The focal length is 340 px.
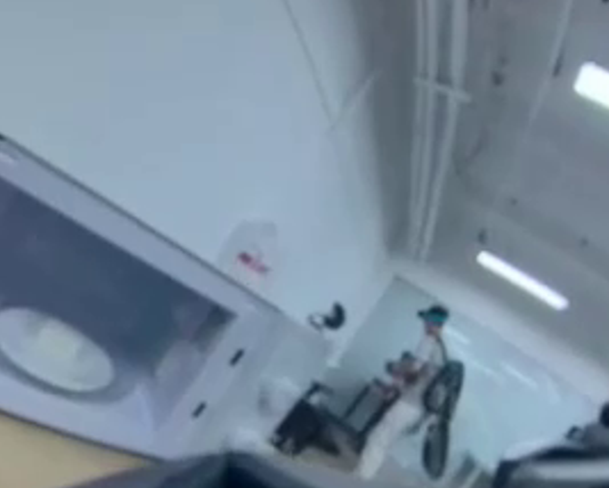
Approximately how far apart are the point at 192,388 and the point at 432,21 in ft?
7.273

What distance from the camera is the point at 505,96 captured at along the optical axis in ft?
9.098

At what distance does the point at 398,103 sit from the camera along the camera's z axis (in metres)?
2.868

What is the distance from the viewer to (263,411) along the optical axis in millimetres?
355

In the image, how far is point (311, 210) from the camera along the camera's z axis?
2.321 meters

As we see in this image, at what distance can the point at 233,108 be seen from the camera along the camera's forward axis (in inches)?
53.77

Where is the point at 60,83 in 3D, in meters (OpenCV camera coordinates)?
(-0.616, -0.449, 0.727)

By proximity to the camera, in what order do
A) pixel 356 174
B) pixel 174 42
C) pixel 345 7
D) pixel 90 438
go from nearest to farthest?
pixel 90 438, pixel 174 42, pixel 345 7, pixel 356 174

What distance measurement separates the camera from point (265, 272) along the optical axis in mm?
1847

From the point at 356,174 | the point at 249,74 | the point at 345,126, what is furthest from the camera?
the point at 356,174

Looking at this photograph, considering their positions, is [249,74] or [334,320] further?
[334,320]

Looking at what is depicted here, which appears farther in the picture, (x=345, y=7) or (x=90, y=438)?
(x=345, y=7)

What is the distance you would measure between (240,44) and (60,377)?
135.4cm

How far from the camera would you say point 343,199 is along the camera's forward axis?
2.666 meters

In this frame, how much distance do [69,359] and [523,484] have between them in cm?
41.3

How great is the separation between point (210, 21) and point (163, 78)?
0.288 meters

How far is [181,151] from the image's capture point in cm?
120.9

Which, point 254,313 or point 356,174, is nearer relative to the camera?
point 254,313

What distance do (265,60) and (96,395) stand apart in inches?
58.22

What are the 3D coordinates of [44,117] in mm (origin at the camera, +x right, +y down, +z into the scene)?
(-661, -358, 723)

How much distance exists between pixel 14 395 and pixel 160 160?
1.047 metres

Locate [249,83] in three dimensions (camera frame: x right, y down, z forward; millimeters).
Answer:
(-210, -684, 1391)

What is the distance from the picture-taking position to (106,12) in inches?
29.80
